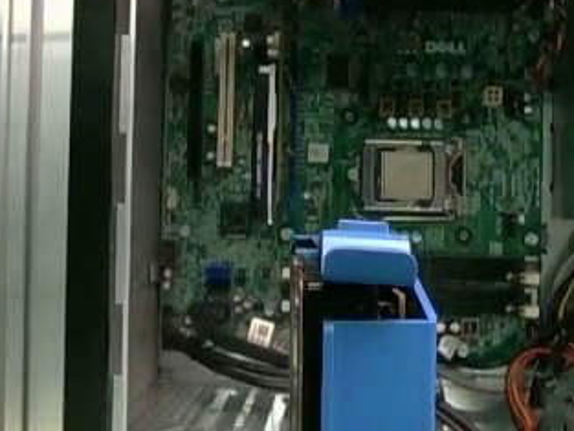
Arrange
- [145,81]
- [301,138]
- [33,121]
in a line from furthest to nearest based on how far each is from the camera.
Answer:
1. [33,121]
2. [301,138]
3. [145,81]

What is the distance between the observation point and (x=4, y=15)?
50.0 centimetres

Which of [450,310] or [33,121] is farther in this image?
[33,121]

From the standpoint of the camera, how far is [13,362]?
503 millimetres

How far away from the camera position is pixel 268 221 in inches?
15.87

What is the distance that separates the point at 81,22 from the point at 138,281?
16.9 cm

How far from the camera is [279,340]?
1.340 feet

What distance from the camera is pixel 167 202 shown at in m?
0.47

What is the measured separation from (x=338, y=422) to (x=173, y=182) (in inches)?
14.28

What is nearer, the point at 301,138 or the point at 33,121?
the point at 301,138

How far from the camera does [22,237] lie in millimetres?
501

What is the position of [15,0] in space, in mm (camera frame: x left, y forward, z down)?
(188, 499, -149)

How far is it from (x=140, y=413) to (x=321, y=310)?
0.973 feet

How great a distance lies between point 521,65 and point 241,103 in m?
0.18

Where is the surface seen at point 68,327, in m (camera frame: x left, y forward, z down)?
(0.095, 0.321, 0.049)

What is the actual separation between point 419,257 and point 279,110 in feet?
0.44

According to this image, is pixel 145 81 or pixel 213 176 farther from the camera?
pixel 213 176

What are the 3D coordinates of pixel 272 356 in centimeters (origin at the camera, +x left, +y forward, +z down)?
(0.8, 40.0, 7.7)

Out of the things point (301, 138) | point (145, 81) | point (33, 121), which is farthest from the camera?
point (33, 121)

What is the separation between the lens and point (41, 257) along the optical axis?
19.72 inches

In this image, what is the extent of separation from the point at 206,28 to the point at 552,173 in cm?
24.4

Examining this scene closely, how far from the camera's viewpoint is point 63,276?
0.50 m

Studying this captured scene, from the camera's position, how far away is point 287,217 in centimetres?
46.7
